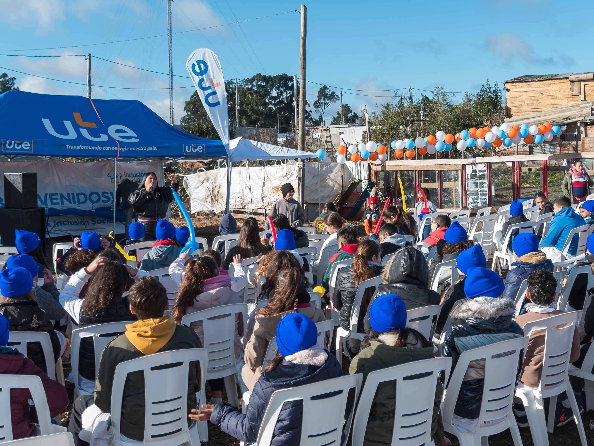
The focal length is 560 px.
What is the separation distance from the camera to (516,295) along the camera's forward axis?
4.26 m

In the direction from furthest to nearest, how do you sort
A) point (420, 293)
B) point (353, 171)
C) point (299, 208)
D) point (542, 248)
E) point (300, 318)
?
point (353, 171)
point (299, 208)
point (542, 248)
point (420, 293)
point (300, 318)

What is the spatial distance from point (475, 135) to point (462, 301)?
1186 centimetres

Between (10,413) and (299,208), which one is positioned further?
(299,208)

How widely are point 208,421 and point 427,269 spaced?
6.21 feet

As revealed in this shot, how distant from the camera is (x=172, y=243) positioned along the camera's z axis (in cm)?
557

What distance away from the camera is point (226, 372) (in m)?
3.76

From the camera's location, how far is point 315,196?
17.4m

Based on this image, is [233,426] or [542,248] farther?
[542,248]

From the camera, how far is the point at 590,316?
3.56 m

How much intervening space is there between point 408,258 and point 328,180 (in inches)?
536

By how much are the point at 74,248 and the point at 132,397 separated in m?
3.90

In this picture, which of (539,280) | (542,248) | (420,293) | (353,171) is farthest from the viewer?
(353,171)

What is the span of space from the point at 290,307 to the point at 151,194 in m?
6.92

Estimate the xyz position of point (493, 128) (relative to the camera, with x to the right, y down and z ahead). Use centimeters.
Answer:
(499, -239, 1414)

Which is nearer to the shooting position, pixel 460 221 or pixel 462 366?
pixel 462 366

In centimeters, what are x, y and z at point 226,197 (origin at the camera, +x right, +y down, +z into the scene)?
(-144, -52, 1161)

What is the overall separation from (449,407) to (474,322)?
46 cm

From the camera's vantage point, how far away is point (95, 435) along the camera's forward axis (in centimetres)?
272

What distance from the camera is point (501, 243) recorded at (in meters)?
8.04

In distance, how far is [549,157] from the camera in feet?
40.7

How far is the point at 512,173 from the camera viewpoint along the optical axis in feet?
45.8

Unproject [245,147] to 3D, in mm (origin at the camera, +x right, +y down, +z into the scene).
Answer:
(-1188, -1756, 13149)
